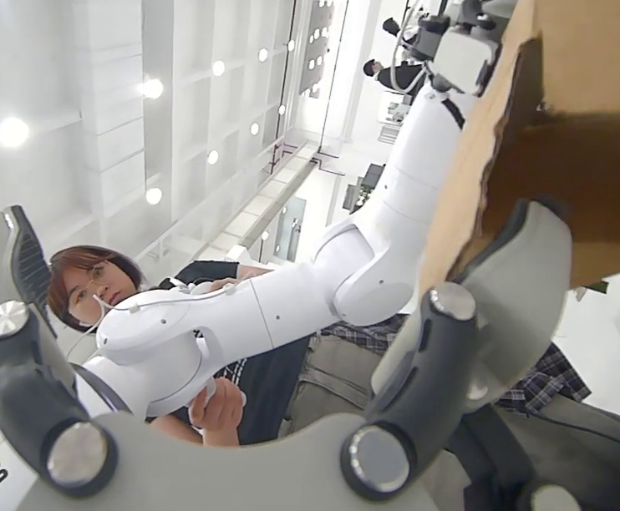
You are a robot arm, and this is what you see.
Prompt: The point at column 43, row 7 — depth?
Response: About 3211 mm from the camera.

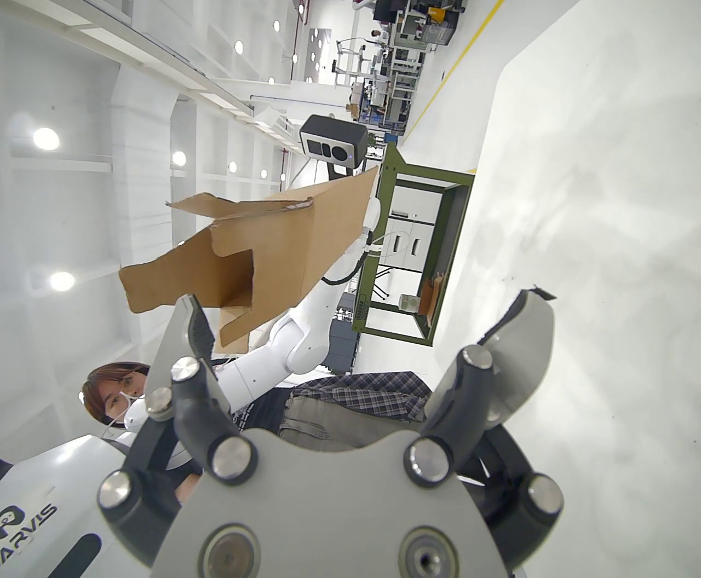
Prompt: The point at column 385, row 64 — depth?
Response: About 4196 mm from the camera.

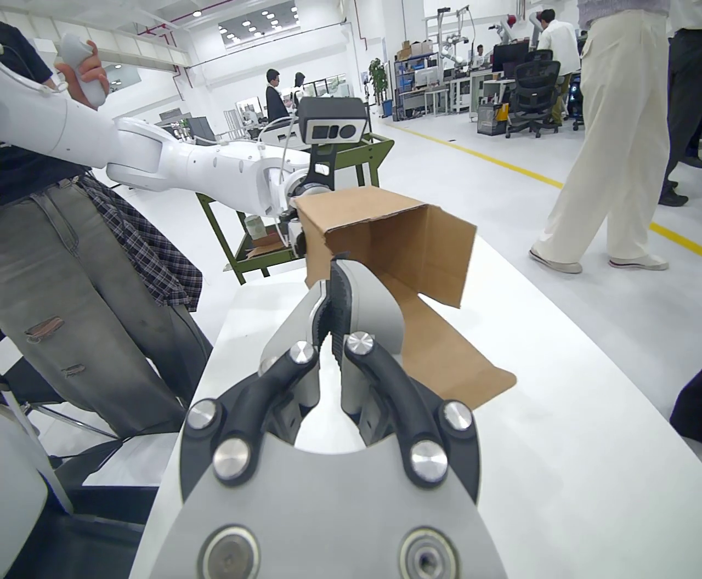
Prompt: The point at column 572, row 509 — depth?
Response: About 212 mm from the camera.

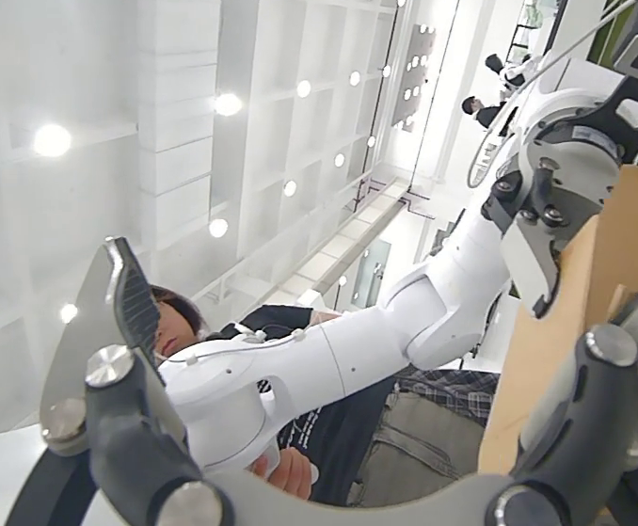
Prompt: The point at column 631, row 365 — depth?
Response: About 71 mm from the camera.

